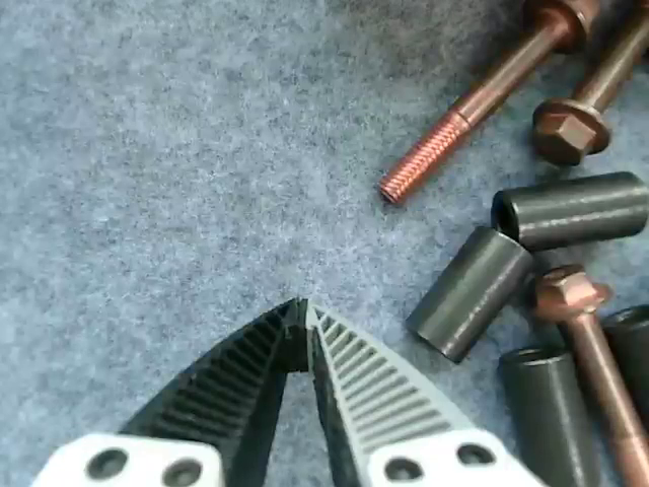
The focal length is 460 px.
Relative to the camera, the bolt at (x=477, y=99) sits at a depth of 12 cm.
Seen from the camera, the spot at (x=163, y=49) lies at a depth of 13 cm.
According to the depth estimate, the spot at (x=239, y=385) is 9 cm from the camera.
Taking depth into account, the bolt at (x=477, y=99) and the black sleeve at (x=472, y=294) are 5 cm apart.
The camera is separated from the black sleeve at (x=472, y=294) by 11 cm.
